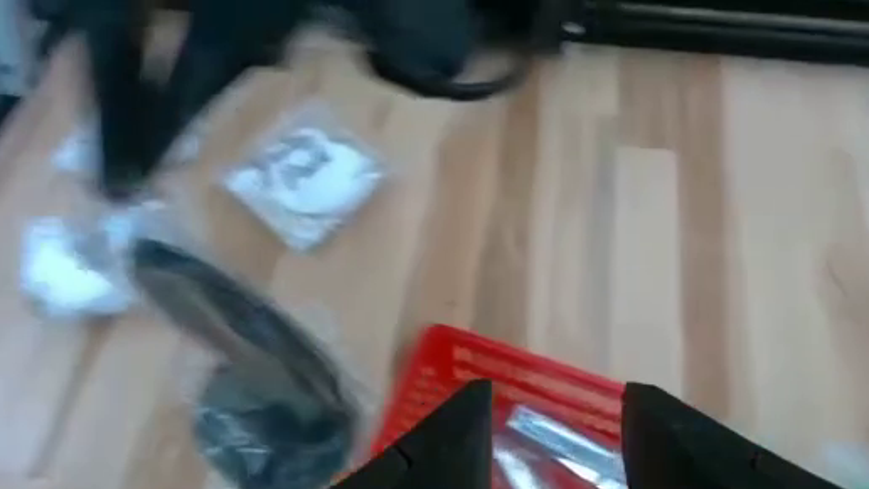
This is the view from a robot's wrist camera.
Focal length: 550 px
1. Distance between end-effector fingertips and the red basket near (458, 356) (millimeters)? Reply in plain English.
From the fingertips, the distance to the red basket near (458, 356) comes to 186 mm.
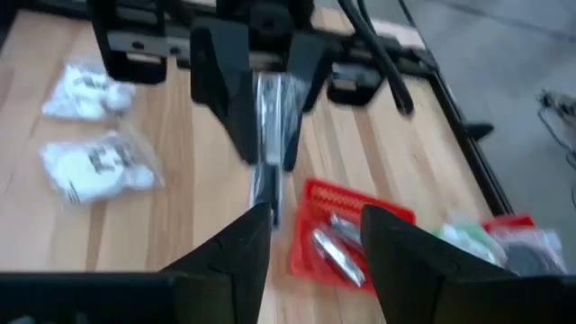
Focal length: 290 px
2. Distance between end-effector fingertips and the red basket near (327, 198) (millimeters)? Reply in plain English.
From the fingertips, the distance to the red basket near (327, 198) comes to 262 mm.
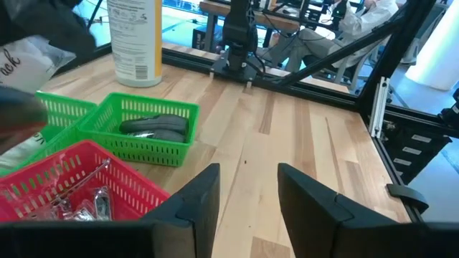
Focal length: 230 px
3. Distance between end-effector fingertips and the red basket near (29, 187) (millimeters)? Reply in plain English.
From the fingertips, the distance to the red basket comes to 266 mm.
